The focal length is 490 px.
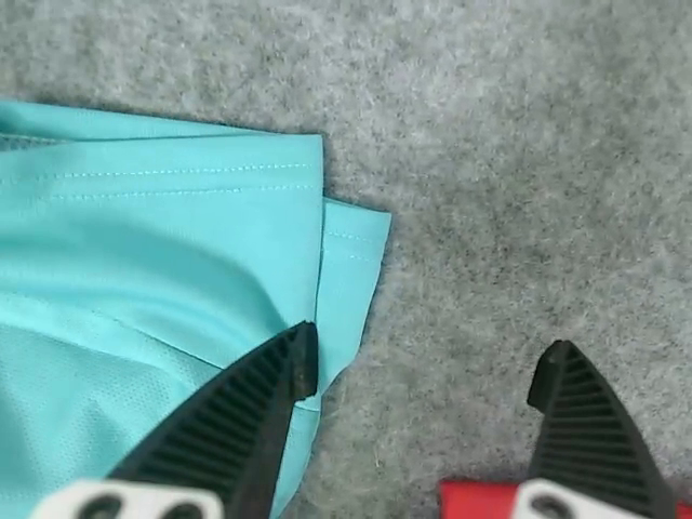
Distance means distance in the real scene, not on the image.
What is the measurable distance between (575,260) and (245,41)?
0.14 metres

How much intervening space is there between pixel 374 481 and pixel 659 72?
18.8cm

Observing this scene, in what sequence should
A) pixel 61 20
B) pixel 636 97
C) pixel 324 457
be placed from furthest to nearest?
pixel 324 457 → pixel 636 97 → pixel 61 20

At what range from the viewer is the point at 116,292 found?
0.16 meters

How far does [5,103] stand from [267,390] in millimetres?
128

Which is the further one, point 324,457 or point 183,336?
point 324,457

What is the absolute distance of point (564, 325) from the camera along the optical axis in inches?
7.57

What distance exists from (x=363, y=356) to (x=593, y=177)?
107 millimetres

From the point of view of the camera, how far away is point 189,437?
87mm

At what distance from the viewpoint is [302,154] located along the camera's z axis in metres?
0.16

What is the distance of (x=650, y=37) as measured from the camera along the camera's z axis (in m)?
0.17

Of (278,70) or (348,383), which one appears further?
(348,383)

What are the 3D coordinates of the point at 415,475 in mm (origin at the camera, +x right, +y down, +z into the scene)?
(25, 89, 203)

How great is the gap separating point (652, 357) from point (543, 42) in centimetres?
13.2

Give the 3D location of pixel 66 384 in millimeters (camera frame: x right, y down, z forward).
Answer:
(-99, 42, 166)

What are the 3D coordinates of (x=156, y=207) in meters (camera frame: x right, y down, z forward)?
(-0.068, -0.018, 0.166)

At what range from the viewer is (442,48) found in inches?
6.33

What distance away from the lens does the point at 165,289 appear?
16.0 centimetres

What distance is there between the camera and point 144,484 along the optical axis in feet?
0.25

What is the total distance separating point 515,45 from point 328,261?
0.316 ft

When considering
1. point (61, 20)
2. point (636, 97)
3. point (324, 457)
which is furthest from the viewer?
point (324, 457)

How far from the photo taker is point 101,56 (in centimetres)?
15.1
